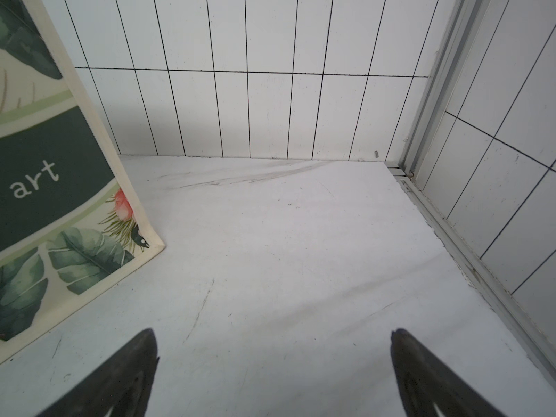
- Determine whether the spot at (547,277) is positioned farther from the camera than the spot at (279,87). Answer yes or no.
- no
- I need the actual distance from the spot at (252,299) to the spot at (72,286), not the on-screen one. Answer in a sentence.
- distance from the spot at (252,299) to the spot at (72,286) is roughly 159 mm
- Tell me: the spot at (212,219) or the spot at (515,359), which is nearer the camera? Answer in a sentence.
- Checking the spot at (212,219) against the spot at (515,359), the one with less depth is the spot at (515,359).
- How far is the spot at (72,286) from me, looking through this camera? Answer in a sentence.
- By my estimate, the spot at (72,286) is 203 mm from the camera.
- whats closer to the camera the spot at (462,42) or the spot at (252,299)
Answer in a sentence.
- From the camera's viewpoint, the closer of the spot at (462,42) and the spot at (252,299) is the spot at (252,299).
